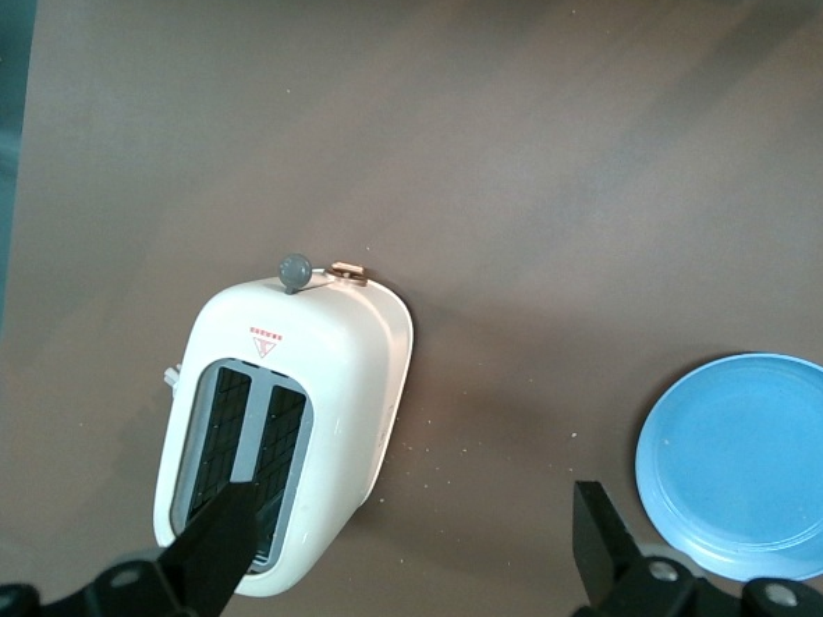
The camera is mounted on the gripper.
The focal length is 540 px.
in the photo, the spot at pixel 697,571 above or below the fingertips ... Below
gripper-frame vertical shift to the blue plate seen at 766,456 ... Down: 11.0 centimetres
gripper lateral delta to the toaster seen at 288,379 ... Left: 10.0 centimetres
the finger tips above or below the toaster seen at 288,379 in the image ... Below
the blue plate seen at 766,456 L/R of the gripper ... Right
